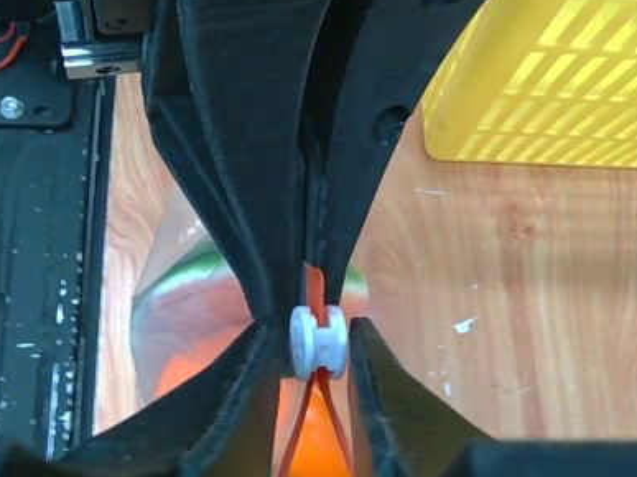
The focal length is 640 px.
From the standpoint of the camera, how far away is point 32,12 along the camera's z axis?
40.9 cm

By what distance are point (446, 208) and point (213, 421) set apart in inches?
14.38

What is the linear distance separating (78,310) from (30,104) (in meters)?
0.138

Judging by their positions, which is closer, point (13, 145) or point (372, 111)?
point (372, 111)

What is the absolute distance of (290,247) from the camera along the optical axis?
0.137 metres

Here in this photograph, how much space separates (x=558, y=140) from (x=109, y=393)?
0.310 metres

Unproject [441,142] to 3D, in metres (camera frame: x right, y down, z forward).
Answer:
(0.078, -0.061, 0.403)

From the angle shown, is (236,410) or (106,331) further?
(106,331)

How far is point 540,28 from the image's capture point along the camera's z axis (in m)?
0.262

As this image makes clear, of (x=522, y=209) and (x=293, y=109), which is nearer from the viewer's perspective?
(x=293, y=109)

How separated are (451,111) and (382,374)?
280 mm

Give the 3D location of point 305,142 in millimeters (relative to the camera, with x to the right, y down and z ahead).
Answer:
(-3, -19, 129)

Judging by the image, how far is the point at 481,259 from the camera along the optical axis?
424mm

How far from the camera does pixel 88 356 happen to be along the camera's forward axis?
0.378 m

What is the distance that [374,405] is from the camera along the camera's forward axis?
0.091 metres

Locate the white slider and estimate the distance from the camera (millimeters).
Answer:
[316,342], 133 millimeters

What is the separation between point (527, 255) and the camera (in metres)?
0.429

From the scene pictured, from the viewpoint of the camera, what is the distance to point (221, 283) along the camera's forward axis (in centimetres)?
23.1
